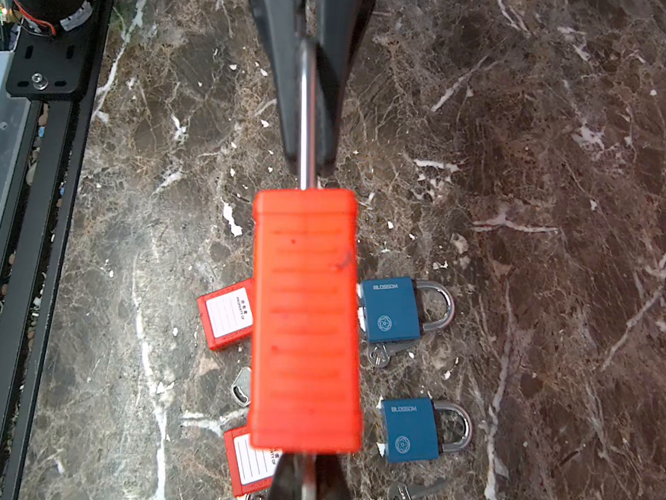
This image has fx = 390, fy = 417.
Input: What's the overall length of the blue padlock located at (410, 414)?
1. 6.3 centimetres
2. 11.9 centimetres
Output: 1. 6.3 centimetres
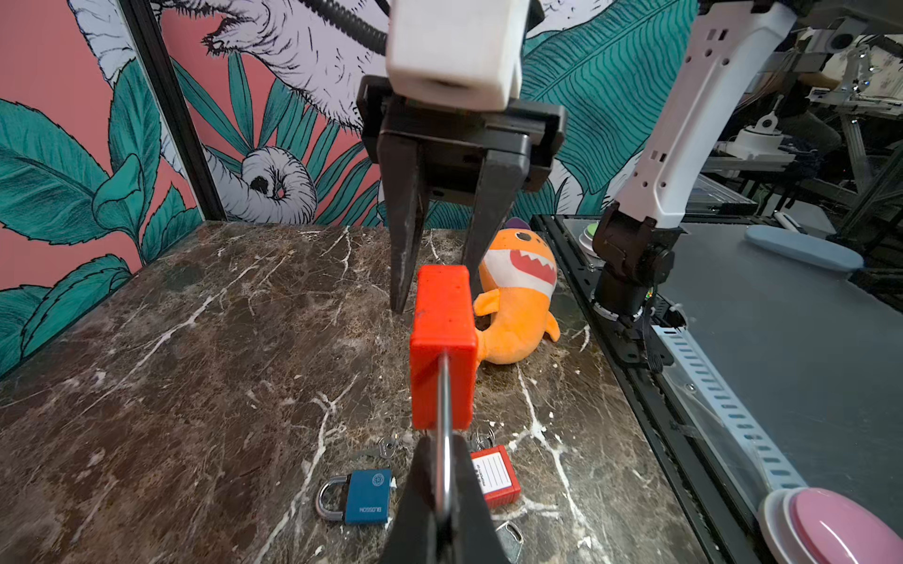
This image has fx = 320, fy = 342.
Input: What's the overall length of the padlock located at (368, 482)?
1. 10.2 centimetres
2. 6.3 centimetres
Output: 2. 6.3 centimetres
